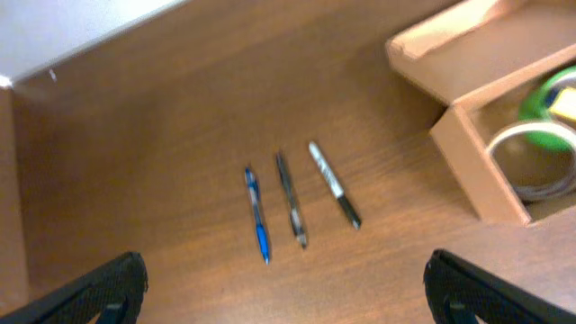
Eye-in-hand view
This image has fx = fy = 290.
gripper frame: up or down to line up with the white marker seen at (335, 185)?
down
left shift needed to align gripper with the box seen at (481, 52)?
Nope
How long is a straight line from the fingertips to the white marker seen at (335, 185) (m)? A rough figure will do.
0.32
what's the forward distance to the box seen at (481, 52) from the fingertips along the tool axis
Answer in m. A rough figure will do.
0.29
